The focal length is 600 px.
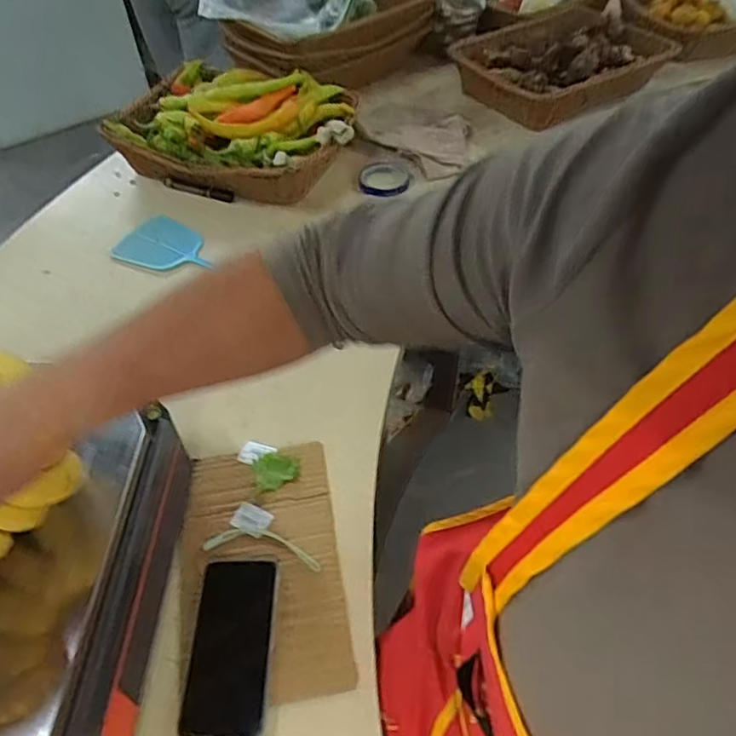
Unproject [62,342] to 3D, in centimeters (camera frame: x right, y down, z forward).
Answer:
(-44.9, -3.8, 88.7)

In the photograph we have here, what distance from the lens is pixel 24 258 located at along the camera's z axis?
35.44 inches

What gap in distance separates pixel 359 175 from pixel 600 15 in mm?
860

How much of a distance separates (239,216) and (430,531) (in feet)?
2.133

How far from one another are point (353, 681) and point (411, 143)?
912 millimetres

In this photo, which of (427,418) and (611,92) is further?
(427,418)

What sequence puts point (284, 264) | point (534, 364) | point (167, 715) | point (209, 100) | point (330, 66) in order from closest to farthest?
point (534, 364)
point (284, 264)
point (167, 715)
point (209, 100)
point (330, 66)

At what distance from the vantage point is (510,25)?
143.0cm

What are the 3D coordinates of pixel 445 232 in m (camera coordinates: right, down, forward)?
(0.037, -0.064, 0.285)

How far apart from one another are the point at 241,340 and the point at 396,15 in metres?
1.212

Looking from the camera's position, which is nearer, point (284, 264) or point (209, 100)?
point (284, 264)

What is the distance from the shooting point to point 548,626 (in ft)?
0.786

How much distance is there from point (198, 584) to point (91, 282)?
53.0cm

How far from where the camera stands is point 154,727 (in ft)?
1.723

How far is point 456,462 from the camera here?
1.542m

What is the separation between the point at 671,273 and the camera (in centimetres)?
19.6

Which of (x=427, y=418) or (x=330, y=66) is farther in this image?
(x=427, y=418)

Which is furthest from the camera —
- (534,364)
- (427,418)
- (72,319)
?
(427,418)

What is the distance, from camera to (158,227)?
3.158 ft

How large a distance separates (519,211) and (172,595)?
0.531 meters

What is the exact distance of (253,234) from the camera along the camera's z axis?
40.52 inches

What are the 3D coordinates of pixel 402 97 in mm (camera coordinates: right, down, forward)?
(75, -585, 1305)

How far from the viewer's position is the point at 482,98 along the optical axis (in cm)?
116.2
